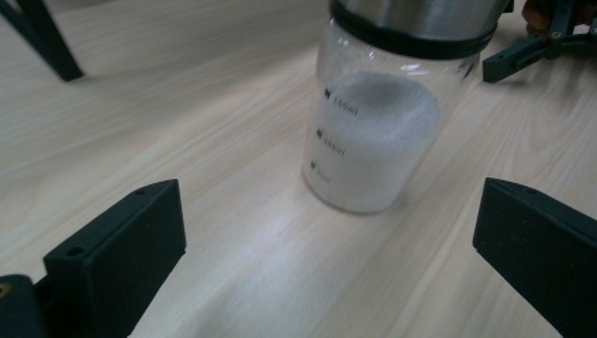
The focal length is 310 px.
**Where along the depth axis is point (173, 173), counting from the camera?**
Around 17.1 cm.

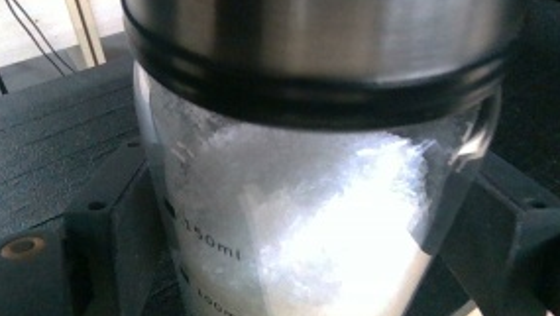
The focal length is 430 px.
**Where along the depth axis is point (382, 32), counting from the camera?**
Around 4.9 cm.

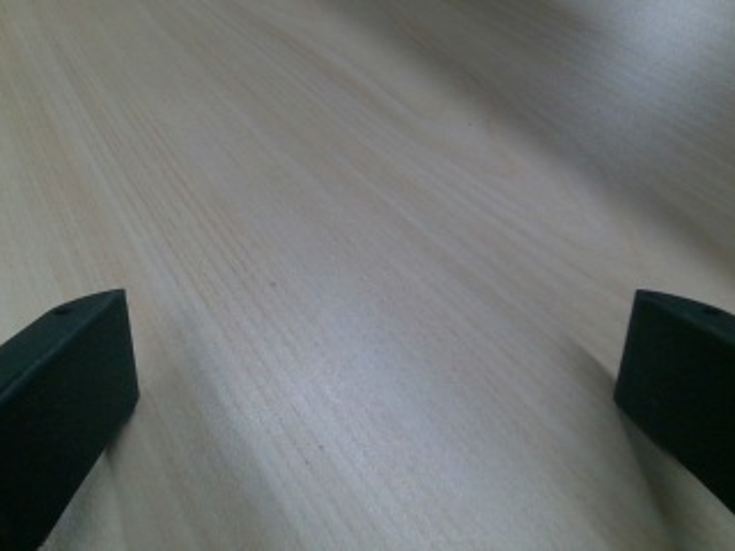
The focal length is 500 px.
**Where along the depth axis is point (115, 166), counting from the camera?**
Around 18.0 cm.

